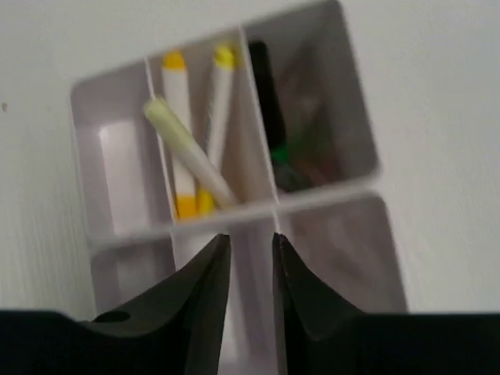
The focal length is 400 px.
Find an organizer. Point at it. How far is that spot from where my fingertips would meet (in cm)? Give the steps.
Where the fingertips would meet: pixel (250, 243), depth ≈ 14.9 cm
Organizer: pixel (104, 126), depth ≈ 29.4 cm
Forward = object depth - fingertip depth = 29.4 - 14.9 = 14.5 cm
Right of the fingertips ≈ -11.4 cm
Down from the fingertips ≈ -7.0 cm
Total distance = √(forward² + right² + down²) = √(14.5² + (-11.4)² + (-7.0)²) = 19.7 cm
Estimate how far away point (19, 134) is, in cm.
28.7
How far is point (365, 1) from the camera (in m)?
0.353
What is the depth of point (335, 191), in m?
0.188
